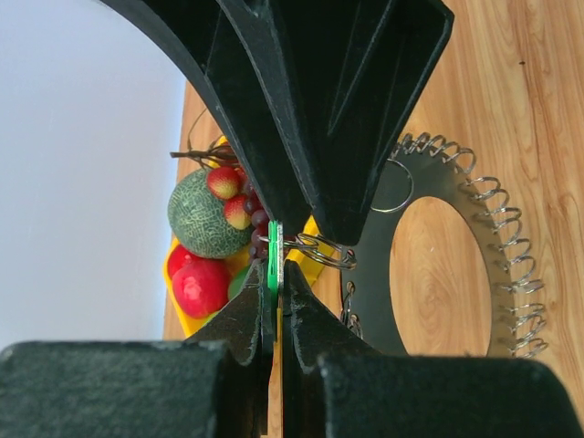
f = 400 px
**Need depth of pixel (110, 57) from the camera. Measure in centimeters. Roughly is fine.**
78 cm.

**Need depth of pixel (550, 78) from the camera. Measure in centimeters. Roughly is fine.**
30 cm.

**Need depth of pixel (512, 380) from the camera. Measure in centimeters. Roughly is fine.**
3 cm.

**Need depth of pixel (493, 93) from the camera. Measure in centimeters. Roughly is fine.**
33 cm.

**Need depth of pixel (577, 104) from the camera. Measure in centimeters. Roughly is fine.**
29 cm.

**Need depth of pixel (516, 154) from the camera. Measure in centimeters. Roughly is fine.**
31 cm.

